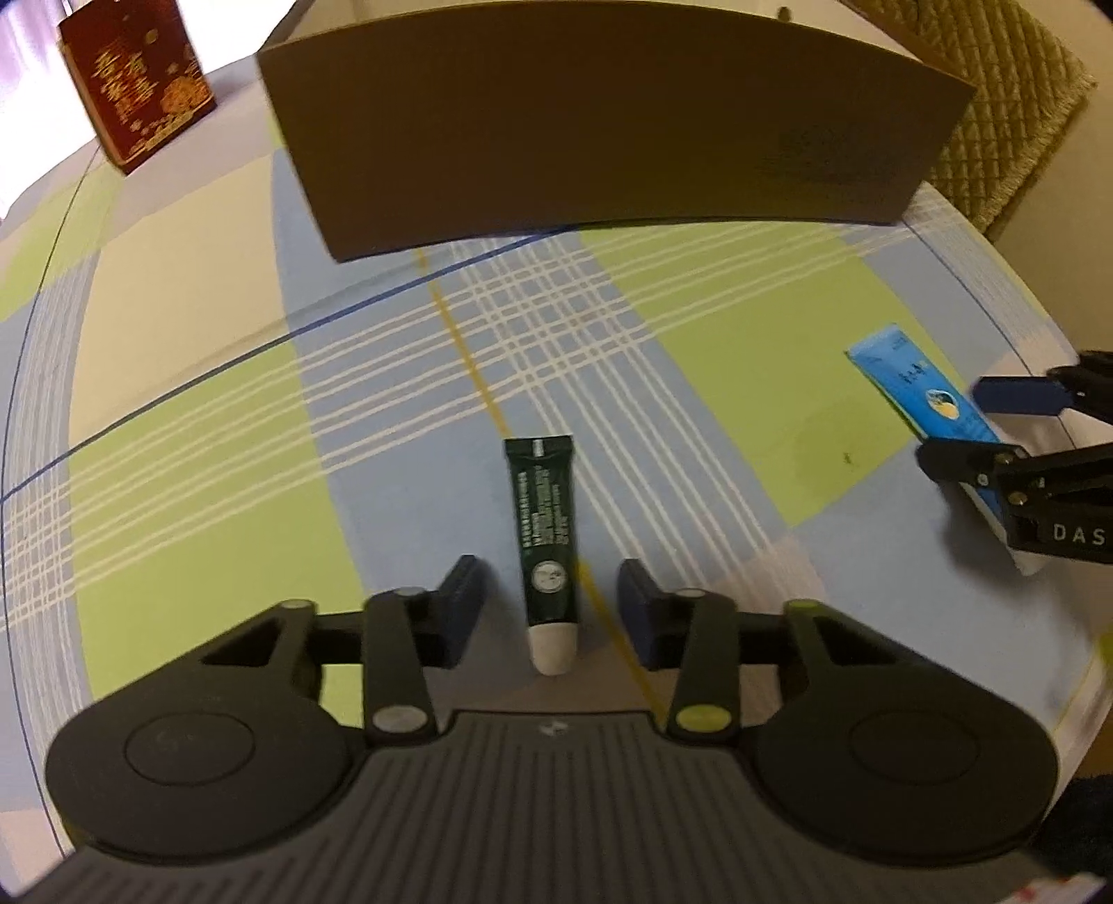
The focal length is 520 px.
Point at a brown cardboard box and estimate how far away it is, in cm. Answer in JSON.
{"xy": [606, 117], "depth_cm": 16.6}
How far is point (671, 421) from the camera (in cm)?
18.5
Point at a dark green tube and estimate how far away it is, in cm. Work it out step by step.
Position in the image: (547, 536)
Edge pixels: (537, 437), (567, 670)
Apparent span = √((567 - 537)² + (670 - 437)²) = 235 px
True span ≈ 7.3 cm
Depth = focal length · true span / apparent span = 520 · 7.3 / 235 = 16.2 cm
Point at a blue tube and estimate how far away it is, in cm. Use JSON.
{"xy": [913, 387], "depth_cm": 19.6}
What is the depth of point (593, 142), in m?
0.18
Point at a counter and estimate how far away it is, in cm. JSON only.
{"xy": [209, 362], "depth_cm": 18.8}
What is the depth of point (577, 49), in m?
0.14
